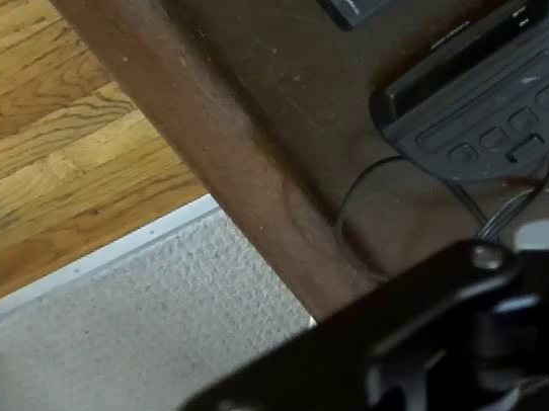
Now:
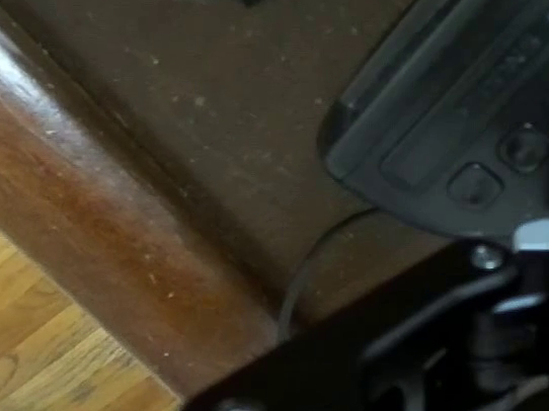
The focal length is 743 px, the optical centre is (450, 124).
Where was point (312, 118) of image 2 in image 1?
[365, 98]
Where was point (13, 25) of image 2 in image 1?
[185, 17]
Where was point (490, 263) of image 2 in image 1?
on the gripper
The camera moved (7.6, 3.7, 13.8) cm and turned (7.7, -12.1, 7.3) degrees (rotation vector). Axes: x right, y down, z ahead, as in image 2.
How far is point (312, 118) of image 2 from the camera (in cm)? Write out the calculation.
In image 1: (365, 98)
Lens distortion: small
Without the rotation = (365, 98) rotated by (-7.7, 12.1, -7.3) degrees = (526, 199)
Disparity in x = 526 - 312 = 214 px
Pixels from centre = 526 - 450 = 76 px
Depth = (focal length * move right - pixels from centre * move ahead) / disparity = (743 * 7.6 - 76 * 13.8) / 214 = (5646.8 - 1048.8) / 214 = 4598 / 214 = 21.5 cm
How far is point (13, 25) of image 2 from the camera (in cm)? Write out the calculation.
In image 1: (185, 17)
Lens distortion: small
Without the rotation = (185, 17) rotated by (-7.7, 12.1, -7.3) degrees = (348, 143)
Disparity in x = 348 - 13 = 335 px
Pixels from centre = 348 - 450 = -102 px
Depth = (focal length * move right - pixels from centre * move ahead) / disparity = (743 * 7.6 - (-102) * 13.8) / 335 = (5646.8 - (-1407.6)) / 335 = 7054.4 / 335 = 21.1 cm
